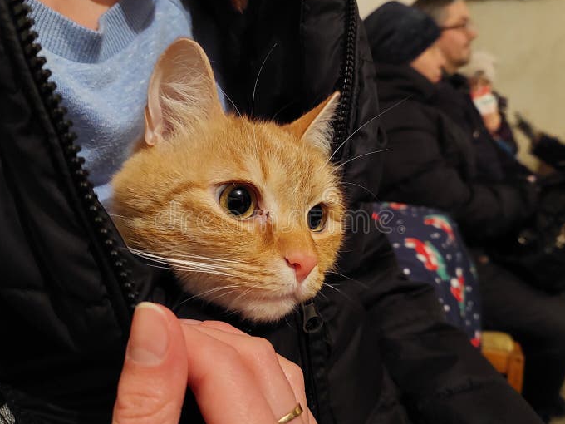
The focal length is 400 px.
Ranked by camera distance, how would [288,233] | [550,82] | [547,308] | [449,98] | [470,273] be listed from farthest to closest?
[550,82]
[449,98]
[547,308]
[470,273]
[288,233]

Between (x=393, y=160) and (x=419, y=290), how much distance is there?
2.33 ft

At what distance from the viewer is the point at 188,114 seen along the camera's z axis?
2.20ft

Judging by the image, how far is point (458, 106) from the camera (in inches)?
82.5

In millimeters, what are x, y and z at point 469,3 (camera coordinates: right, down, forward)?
(1564, -1746, 3322)

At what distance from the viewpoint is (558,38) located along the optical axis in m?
3.19

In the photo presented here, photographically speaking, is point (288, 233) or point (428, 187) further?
point (428, 187)

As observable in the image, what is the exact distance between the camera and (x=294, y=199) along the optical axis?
661mm

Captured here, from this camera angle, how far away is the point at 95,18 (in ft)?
2.39

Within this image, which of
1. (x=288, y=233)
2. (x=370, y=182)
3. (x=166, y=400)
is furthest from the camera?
(x=370, y=182)

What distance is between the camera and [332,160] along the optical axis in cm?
76

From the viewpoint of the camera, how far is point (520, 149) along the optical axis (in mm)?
3234

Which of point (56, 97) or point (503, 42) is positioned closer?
point (56, 97)

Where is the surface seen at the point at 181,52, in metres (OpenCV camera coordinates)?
(-0.15, -0.23, 0.57)

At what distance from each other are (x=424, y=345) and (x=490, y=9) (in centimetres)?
350

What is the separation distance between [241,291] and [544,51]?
3.76 m

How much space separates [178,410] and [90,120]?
0.49 m

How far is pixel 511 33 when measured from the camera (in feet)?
10.9

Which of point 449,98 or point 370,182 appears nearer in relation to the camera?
point 370,182

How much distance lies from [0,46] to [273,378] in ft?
1.38

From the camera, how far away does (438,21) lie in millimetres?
2235

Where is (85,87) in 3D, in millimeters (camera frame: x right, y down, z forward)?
(-331, -209, 663)

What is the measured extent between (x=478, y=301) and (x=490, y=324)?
371 millimetres
